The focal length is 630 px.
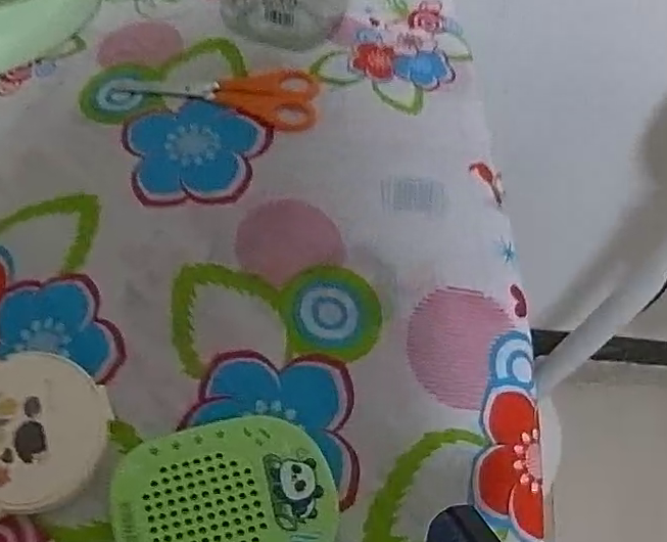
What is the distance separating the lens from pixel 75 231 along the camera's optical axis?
30.5 centimetres

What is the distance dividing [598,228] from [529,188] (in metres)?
0.138

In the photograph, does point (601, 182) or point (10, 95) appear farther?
point (601, 182)

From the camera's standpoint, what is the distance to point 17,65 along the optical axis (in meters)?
0.373

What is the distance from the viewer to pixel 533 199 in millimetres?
756

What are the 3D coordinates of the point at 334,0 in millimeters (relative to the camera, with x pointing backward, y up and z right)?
(-384, 175, 8)

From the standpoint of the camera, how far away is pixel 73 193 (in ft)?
1.044

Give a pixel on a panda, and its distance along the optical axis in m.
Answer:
(227,511), 0.233 m

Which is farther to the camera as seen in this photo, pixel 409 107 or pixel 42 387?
pixel 409 107

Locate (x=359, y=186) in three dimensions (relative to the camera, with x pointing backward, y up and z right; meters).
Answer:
(-0.343, 0.046, 0.015)

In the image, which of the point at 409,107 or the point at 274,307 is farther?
the point at 409,107

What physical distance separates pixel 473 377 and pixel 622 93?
0.469 meters

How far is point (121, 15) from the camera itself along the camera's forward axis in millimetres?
412

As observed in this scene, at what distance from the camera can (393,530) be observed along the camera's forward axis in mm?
245

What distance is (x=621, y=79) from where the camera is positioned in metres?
0.591

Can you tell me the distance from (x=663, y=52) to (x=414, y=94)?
354 mm

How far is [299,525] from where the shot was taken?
0.768 ft

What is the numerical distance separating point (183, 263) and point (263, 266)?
39 mm
